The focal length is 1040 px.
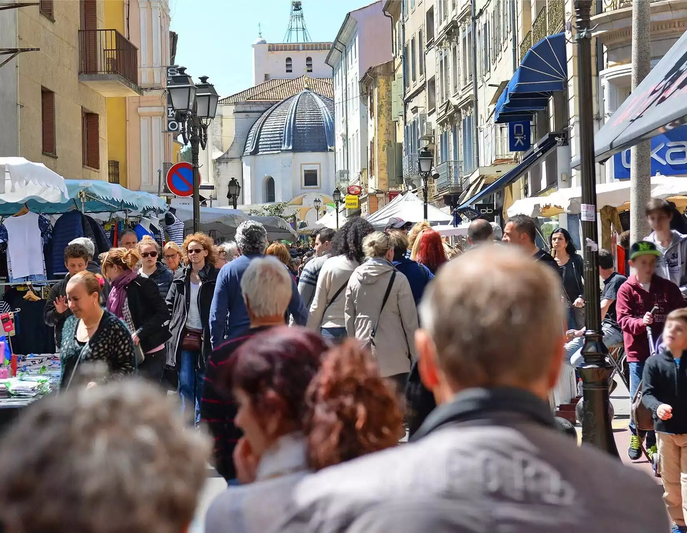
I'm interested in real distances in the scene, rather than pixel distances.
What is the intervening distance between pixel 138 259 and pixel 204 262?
2.28 feet

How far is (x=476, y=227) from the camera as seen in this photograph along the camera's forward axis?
848 cm

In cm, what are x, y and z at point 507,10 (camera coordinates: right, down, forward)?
(440, -689, 2808)

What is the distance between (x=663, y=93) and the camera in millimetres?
7367

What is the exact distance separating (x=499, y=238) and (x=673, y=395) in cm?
626

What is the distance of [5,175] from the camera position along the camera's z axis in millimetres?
10820

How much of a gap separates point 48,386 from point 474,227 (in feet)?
11.6

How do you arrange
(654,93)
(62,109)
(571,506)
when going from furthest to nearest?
(62,109) > (654,93) > (571,506)

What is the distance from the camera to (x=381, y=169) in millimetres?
59281

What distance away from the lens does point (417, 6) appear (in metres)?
47.7

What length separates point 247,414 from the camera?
105 inches

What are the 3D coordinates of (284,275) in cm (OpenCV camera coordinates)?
(-29, 5, 506)

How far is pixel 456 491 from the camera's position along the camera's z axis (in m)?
1.79

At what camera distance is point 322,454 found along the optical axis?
7.64ft

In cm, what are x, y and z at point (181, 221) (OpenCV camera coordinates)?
(-331, -93, 2139)

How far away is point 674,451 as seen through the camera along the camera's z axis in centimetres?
603

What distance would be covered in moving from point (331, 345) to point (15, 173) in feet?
28.6

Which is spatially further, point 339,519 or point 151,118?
point 151,118

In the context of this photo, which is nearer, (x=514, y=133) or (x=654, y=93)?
(x=654, y=93)

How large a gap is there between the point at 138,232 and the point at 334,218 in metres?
29.4

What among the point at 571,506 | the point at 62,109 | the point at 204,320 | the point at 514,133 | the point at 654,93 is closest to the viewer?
the point at 571,506

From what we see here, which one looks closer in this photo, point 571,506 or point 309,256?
point 571,506

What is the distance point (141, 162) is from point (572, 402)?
77.3 ft
